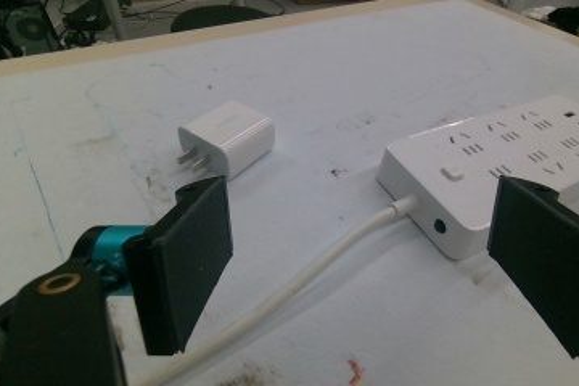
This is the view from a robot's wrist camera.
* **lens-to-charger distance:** 23.2 cm
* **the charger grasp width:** 6.1 cm
